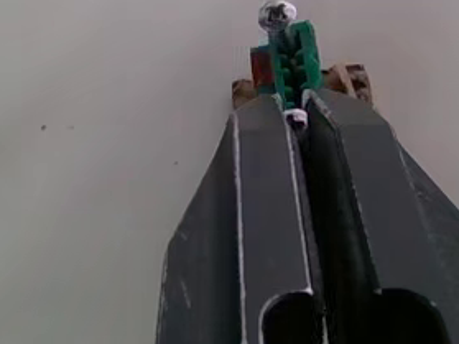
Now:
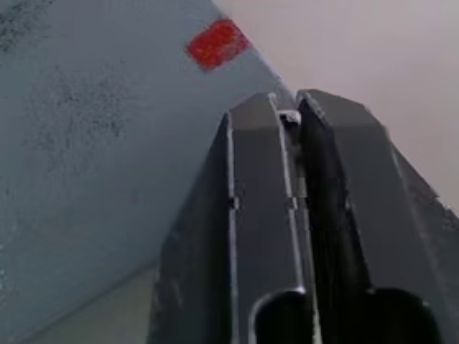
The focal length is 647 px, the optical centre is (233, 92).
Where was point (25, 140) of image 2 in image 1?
out of view
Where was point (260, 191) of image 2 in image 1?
on the gripper
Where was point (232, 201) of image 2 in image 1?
on the gripper
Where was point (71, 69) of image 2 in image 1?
out of view
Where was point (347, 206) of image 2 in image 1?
on the gripper
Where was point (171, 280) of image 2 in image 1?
on the gripper
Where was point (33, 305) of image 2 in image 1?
out of view
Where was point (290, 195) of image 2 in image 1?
on the gripper
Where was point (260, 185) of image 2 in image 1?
on the gripper
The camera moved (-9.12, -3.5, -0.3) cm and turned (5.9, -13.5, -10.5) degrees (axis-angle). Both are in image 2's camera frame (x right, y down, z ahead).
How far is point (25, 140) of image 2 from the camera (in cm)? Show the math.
Match in image 1: out of view, so can't triangulate
Depth ≈ 11.9 cm
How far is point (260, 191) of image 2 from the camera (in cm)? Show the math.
Match in image 1: it moves with the camera, so can't triangulate
Depth ≈ 7.0 cm
